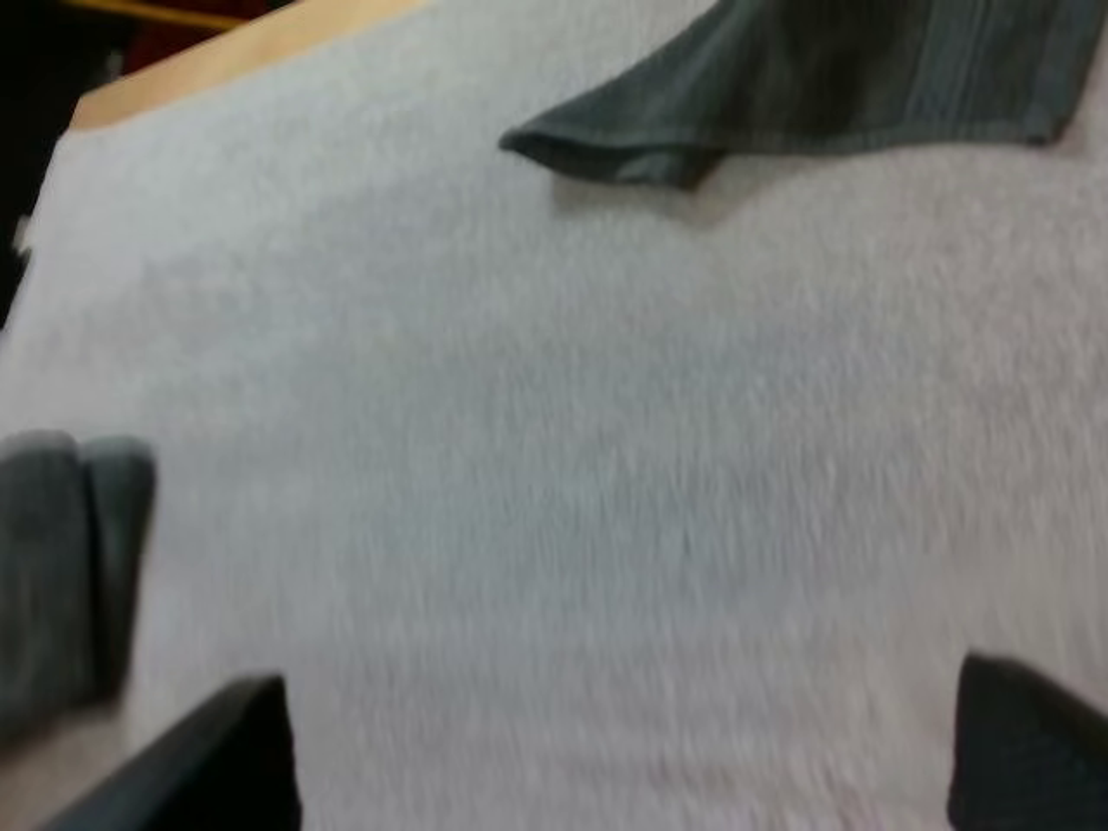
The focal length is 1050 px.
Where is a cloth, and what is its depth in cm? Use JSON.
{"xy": [75, 502], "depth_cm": 60.1}
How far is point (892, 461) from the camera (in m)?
0.396
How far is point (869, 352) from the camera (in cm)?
41.9
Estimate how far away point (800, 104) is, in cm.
46.7
